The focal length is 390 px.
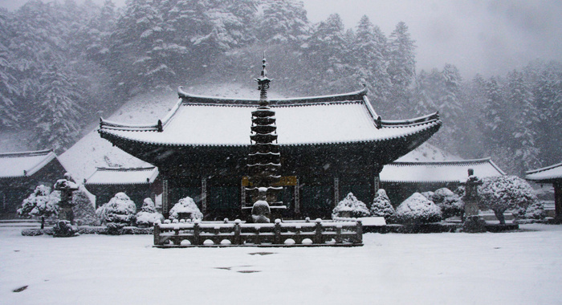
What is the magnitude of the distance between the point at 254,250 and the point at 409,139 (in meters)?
9.85

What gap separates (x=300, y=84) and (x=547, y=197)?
103 ft

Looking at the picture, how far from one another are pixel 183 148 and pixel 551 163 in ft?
155

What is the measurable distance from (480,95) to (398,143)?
4729 centimetres

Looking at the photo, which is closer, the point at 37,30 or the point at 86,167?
the point at 86,167

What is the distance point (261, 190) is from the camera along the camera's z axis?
13281 millimetres

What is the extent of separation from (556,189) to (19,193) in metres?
39.8

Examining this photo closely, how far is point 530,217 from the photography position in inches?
1028

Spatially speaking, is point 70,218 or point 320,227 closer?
point 320,227

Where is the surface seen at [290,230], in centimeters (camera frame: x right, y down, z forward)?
(29, 249, 1244)

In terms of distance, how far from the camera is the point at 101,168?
3272 cm

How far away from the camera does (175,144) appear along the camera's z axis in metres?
18.0

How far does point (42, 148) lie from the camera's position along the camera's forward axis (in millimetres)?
45000

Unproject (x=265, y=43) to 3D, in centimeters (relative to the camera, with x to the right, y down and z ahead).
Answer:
(-228, -1586, 5706)

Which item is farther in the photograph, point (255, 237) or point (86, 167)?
point (86, 167)

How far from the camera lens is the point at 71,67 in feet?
186

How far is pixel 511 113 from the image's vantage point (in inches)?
1996

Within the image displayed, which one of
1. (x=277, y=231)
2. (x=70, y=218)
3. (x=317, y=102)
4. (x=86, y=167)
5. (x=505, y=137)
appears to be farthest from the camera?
(x=505, y=137)

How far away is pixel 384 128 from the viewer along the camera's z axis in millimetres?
19094

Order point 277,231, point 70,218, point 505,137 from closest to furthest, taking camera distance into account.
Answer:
point 277,231, point 70,218, point 505,137

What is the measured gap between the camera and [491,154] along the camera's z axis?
50.2m

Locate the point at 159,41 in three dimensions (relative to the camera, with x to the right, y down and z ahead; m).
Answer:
(-16.14, -14.75, 51.94)

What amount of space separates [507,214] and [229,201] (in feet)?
76.9
